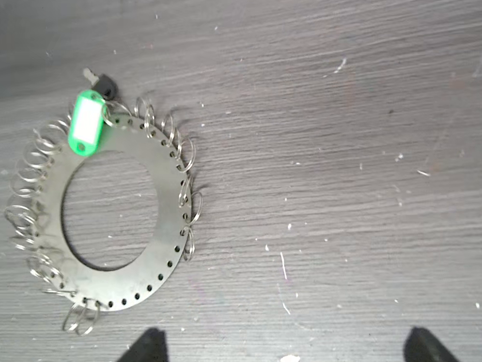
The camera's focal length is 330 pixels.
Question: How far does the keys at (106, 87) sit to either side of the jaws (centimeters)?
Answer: Left 14.4 cm

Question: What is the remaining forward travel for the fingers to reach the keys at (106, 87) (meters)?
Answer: 0.200 m

